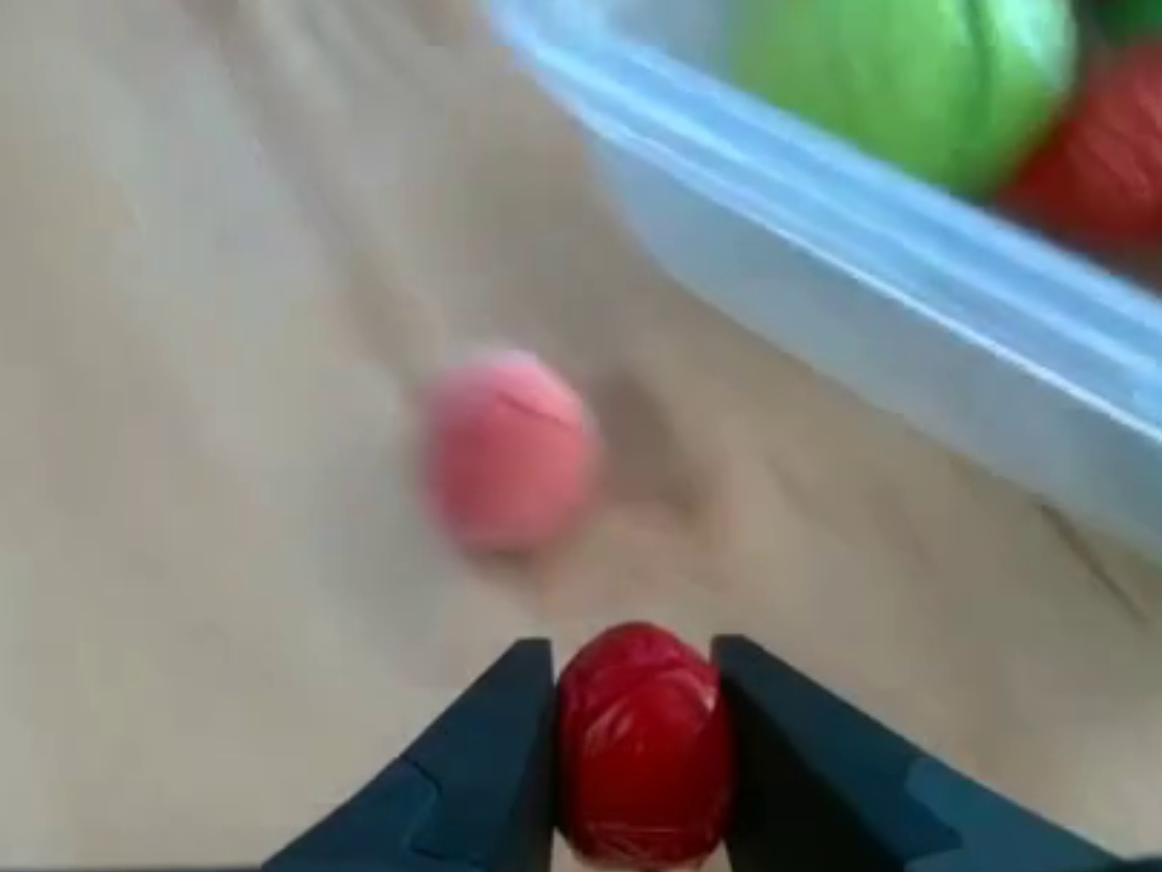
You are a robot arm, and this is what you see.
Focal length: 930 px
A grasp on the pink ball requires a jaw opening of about 2.8 centimetres.
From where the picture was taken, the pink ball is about 14.0 centimetres away.
